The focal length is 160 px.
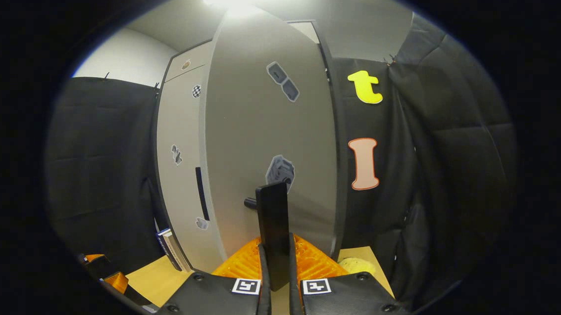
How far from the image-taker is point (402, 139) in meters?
0.729

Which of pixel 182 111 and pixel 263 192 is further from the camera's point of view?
pixel 182 111

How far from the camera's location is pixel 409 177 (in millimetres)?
688

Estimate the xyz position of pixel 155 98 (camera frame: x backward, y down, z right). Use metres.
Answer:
(-0.995, -0.621, -1.094)

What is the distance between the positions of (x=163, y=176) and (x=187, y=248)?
29.8cm

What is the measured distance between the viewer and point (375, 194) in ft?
2.642

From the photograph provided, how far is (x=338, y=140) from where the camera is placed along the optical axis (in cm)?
28.5

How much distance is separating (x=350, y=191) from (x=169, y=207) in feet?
2.868

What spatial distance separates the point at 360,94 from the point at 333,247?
0.919 m

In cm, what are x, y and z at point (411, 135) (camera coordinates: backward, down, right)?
(-66.5, -16.0, 73.2)

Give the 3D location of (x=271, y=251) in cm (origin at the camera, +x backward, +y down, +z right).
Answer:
(-11.6, 9.2, -0.8)

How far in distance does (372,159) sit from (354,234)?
54.0cm

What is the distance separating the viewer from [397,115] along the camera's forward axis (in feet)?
2.452

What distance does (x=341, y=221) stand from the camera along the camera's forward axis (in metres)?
0.296

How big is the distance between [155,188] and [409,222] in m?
1.829

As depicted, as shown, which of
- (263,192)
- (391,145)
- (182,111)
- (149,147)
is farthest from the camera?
(149,147)

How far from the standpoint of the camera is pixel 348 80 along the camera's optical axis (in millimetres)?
823

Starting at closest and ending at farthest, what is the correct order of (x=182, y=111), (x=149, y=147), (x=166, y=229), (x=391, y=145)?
(x=182, y=111)
(x=166, y=229)
(x=391, y=145)
(x=149, y=147)

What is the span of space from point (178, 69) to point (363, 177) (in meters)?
1.033

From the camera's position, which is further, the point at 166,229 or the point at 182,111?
the point at 166,229

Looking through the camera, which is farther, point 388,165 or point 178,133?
point 388,165

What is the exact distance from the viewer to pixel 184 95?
361mm

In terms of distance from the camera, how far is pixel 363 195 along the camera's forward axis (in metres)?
0.820
